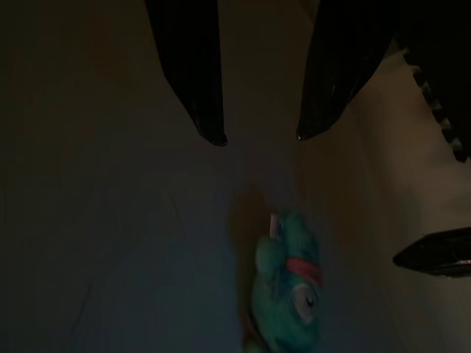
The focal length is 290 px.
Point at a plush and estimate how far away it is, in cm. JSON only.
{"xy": [288, 289], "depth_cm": 18.4}
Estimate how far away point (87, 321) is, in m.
0.119
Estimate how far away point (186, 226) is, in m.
0.180
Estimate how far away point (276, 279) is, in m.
0.185
